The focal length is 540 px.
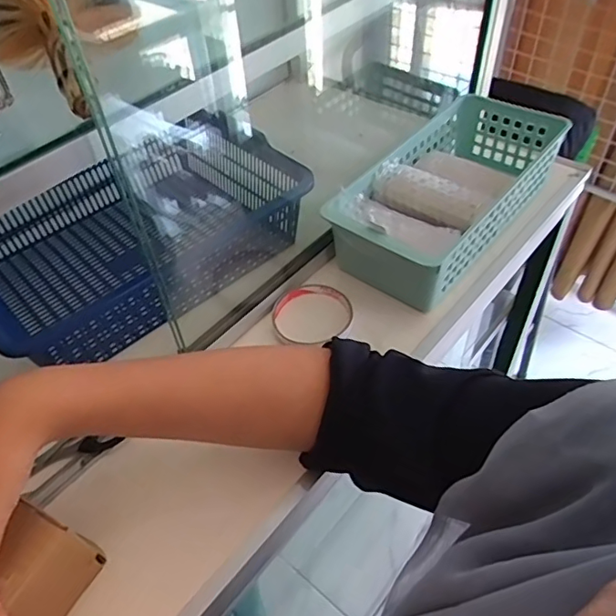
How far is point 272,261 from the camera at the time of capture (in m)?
0.611

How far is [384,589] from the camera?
1.268 metres

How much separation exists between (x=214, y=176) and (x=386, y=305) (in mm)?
295

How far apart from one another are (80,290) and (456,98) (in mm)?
517

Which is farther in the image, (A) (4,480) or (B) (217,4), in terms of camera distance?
(B) (217,4)

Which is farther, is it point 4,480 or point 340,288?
point 340,288

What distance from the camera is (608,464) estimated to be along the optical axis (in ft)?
0.810

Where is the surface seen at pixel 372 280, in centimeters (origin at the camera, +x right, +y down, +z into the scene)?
(6.6, -2.9, 55.9)

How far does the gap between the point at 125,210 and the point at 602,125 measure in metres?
1.454

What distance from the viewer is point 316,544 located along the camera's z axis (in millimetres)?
1324

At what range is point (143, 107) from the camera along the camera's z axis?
1239 millimetres

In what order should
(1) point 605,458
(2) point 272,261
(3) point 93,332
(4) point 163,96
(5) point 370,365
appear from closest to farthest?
(1) point 605,458 → (5) point 370,365 → (3) point 93,332 → (2) point 272,261 → (4) point 163,96

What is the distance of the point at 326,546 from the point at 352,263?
0.994 m

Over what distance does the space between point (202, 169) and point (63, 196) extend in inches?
6.92

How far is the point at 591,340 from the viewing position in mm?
1911

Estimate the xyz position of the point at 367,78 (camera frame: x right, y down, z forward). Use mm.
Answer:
(85, -326, 771)

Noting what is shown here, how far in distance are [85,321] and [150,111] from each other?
0.830m

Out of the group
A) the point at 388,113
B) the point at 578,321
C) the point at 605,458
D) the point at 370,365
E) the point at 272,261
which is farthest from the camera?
the point at 578,321

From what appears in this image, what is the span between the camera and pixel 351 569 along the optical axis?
1.308 m

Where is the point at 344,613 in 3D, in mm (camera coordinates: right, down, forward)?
(88, 726, 1280)

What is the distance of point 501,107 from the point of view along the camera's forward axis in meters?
0.681

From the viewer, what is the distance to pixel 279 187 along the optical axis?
61.9 centimetres
